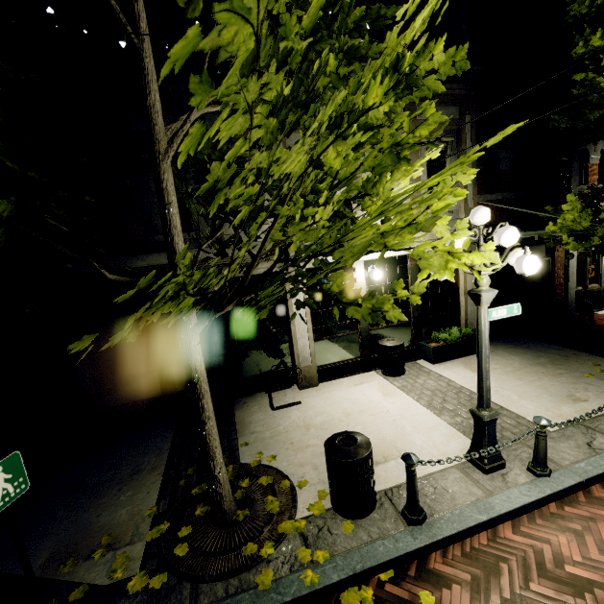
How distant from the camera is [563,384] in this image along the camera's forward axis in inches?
254

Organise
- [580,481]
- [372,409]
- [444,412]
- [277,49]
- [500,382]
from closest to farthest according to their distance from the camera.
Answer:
[277,49] < [580,481] < [444,412] < [372,409] < [500,382]

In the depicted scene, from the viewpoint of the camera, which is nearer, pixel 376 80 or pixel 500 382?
pixel 376 80

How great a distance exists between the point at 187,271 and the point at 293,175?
1.07m

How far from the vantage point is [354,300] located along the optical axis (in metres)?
2.84

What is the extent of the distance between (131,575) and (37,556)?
57.8 inches

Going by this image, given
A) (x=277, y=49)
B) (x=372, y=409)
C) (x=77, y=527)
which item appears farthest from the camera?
(x=372, y=409)

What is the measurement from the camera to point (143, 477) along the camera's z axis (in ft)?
17.0

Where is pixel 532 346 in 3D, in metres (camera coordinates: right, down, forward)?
(6.48, 1.24, 8.62)

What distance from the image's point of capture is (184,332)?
3635 millimetres

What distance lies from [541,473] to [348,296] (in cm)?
393

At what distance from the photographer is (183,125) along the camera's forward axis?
3.05 metres

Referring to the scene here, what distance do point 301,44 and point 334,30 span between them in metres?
1.93

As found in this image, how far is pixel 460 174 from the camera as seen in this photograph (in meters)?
3.03

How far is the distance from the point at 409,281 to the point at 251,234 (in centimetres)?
677

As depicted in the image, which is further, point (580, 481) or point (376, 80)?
point (580, 481)

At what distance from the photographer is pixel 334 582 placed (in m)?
3.20

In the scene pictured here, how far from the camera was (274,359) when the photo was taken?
7885 mm

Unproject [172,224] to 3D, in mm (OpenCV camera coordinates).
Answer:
(-1422, -853, 3377)

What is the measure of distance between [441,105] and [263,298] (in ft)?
27.4

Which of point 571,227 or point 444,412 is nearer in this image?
point 444,412

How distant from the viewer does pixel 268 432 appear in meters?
6.03

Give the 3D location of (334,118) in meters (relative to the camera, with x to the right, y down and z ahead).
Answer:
(0.22, -1.26, 2.11)
